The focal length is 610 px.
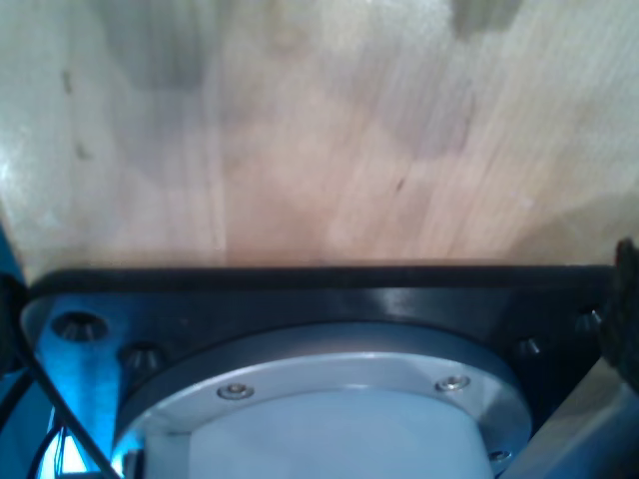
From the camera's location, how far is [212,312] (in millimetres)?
139

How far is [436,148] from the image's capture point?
11.8 centimetres

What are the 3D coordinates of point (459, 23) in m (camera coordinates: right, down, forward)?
(0.023, -0.035, 0.099)

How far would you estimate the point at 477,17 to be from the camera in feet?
0.322

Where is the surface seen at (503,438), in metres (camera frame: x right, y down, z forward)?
(0.055, 0.058, 0.181)

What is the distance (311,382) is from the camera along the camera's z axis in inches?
5.68

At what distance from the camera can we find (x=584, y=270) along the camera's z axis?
0.151 m

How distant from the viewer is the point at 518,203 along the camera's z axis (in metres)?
0.132

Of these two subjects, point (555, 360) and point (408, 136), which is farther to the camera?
point (555, 360)

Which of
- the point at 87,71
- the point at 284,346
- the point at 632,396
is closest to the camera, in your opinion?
the point at 87,71

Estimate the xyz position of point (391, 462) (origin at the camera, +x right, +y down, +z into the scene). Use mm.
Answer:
(17, 49, 136)

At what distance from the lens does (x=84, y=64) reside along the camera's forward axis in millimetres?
97

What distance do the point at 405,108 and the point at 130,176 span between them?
0.173ft

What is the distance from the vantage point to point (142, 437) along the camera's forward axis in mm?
153

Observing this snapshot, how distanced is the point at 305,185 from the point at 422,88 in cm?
3.0

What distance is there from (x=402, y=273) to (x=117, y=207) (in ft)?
0.215

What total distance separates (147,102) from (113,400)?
90 millimetres

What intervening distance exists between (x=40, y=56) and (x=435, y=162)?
0.072 metres

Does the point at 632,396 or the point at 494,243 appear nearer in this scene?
the point at 494,243

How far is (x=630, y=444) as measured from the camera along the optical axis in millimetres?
239

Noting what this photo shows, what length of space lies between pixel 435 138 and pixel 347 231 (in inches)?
1.15

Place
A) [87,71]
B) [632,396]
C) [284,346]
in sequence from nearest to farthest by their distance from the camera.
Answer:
[87,71] < [284,346] < [632,396]

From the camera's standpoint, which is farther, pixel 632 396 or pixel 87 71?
pixel 632 396
